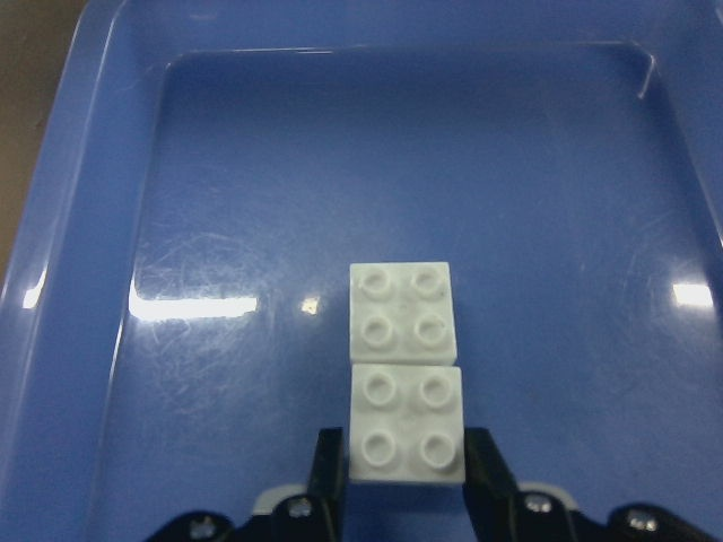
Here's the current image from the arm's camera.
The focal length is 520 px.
The camera is separated from the block at (x=404, y=418) by 14.8 cm.
